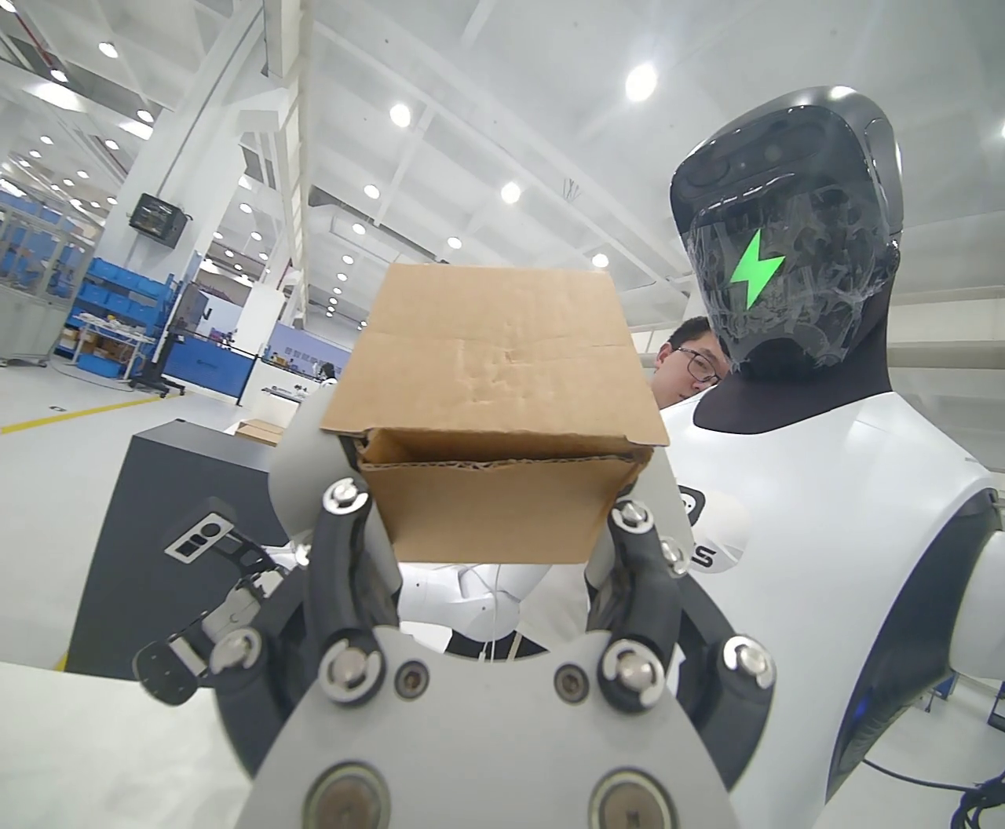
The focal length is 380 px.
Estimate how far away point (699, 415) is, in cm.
34.3
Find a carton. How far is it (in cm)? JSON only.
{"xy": [491, 409], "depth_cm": 9.6}
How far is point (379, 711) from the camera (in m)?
0.056
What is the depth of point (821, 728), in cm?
20.6
